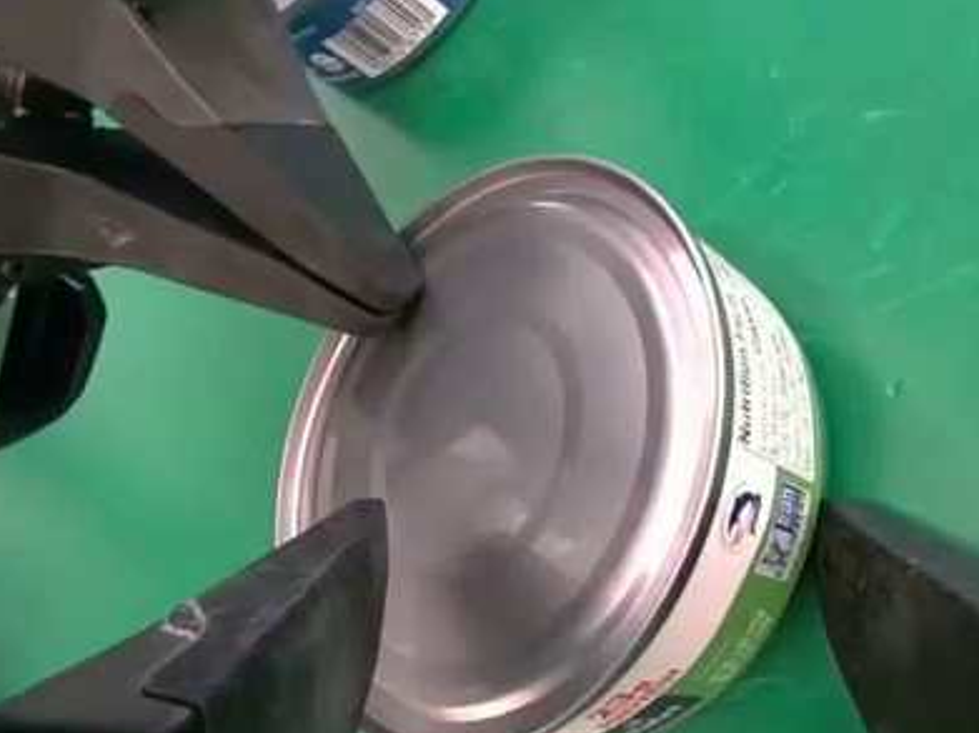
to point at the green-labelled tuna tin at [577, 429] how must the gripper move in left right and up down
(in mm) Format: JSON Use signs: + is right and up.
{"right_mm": -6, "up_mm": 15}
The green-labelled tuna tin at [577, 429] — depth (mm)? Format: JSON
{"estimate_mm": 108}
